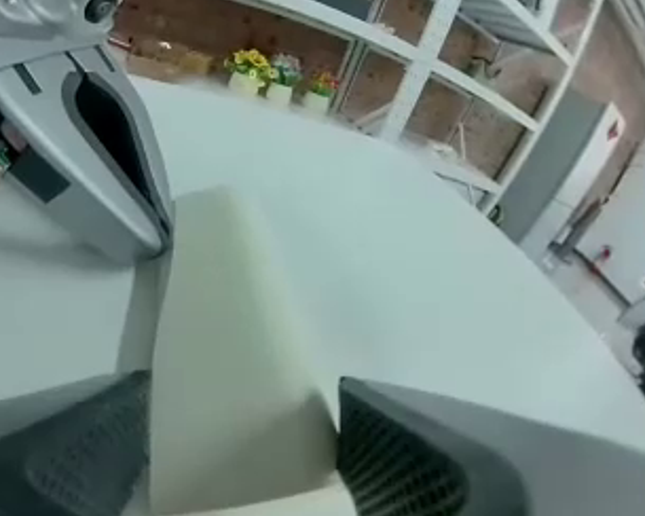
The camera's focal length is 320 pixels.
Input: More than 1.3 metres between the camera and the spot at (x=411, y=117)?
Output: Yep.
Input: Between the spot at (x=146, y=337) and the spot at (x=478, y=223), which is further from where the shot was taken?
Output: spot at (x=478, y=223)
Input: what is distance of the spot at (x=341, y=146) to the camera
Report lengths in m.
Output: 0.515
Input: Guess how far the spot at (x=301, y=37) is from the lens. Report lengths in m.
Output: 1.530
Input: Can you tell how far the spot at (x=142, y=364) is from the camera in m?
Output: 0.116
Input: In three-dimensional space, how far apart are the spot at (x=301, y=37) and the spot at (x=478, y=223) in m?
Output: 1.582
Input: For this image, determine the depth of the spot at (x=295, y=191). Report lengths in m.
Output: 0.316
